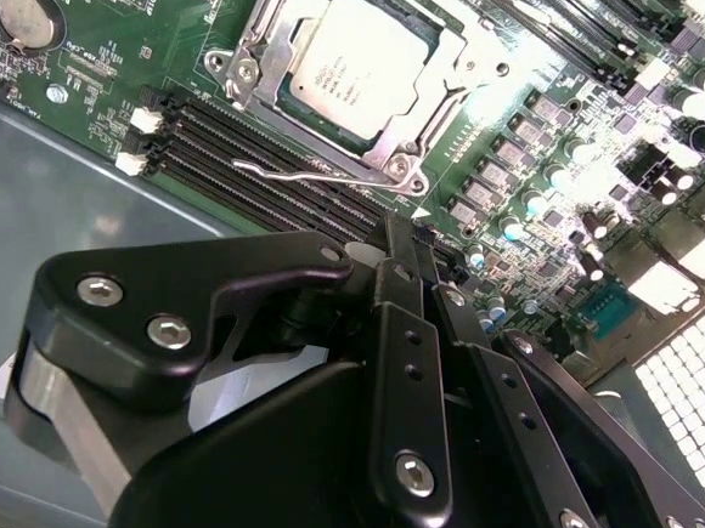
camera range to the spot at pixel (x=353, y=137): 0.20m
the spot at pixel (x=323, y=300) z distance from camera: 0.11m
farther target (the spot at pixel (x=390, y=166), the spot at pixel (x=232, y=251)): the spot at pixel (x=390, y=166)
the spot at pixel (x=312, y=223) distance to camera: 0.22m
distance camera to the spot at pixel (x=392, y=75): 0.18m
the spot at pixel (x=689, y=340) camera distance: 0.18m
